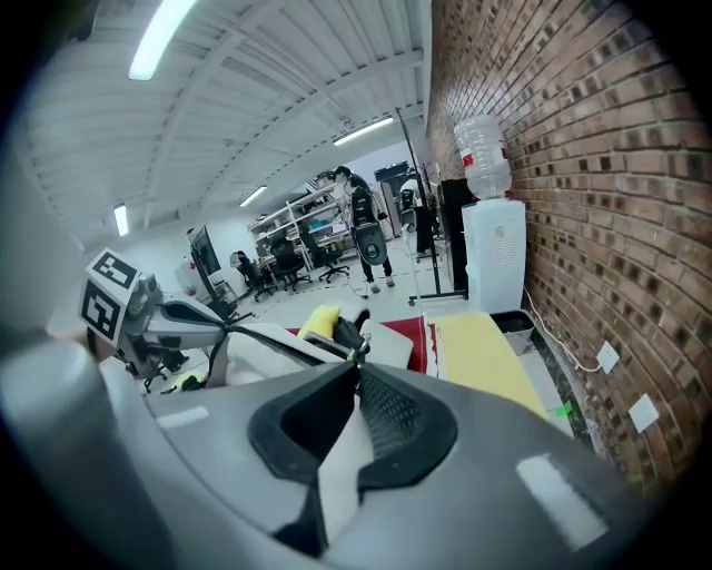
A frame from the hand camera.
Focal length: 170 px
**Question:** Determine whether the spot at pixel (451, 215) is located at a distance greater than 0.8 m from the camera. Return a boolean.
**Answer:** true

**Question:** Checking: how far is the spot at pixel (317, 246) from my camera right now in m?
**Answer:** about 3.26 m

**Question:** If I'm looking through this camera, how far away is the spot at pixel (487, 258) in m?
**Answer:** about 0.76 m

